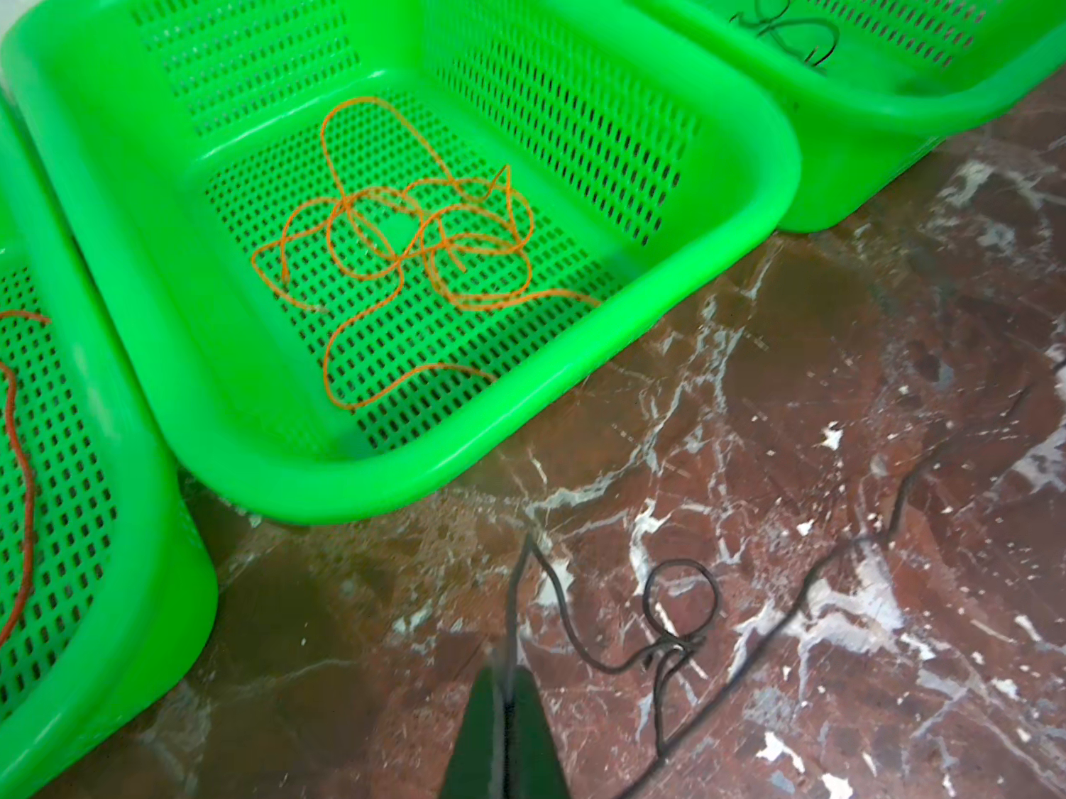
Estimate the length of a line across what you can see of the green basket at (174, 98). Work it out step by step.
Real size ≈ 23.5 cm
Opposite edges: (89, 261), (733, 261)
Size in pixels = 733 - 89 = 644 px
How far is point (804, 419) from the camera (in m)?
0.246
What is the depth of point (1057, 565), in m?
0.210
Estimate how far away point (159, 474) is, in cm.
14.1
